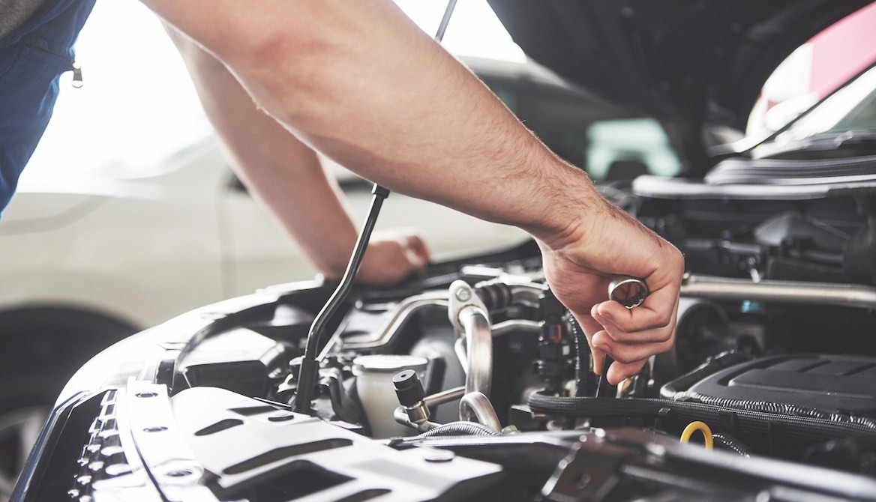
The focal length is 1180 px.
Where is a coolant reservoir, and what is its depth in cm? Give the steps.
Pixel: (382, 389)
Edges: (380, 437), (385, 354)
Size in pixels = √((385 - 380)² + (437 - 354)²) = 83 px
Real size ≈ 7.4 cm
Distance = focal length × real size / size in pixels = 1180 × 7.4 / 83 = 105.2 cm
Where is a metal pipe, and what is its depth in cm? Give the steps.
Pixel: (390, 323)
Edges: (319, 360), (446, 293)
Size in pixels = √((446 - 319)² + (360 - 293)²) = 144 px
Real size ≈ 14.0 cm
Distance = focal length × real size / size in pixels = 1180 × 14.0 / 144 = 114.7 cm
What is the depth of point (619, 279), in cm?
93.3
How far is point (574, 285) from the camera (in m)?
0.968
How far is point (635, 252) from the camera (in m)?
0.922
